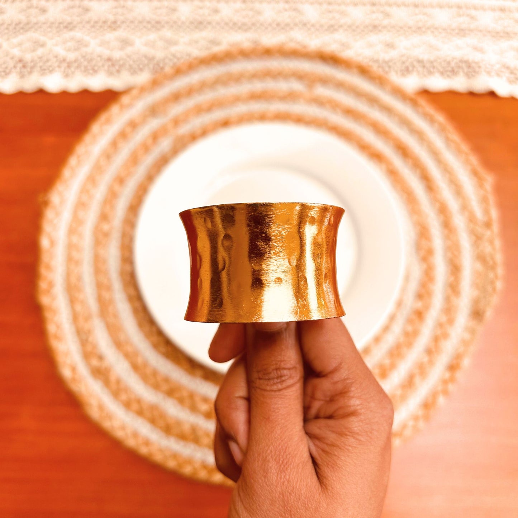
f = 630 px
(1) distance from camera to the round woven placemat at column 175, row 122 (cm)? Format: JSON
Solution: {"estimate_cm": 50.1}
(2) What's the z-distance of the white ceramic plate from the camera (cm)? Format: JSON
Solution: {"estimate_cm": 47.9}
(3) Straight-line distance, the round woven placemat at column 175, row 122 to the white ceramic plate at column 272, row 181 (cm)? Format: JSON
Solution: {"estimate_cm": 9.4}
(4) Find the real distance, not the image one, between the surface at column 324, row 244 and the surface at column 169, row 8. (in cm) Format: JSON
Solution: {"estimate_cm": 29.8}
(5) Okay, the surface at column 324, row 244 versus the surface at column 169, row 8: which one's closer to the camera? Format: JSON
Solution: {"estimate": "surface at column 324, row 244"}
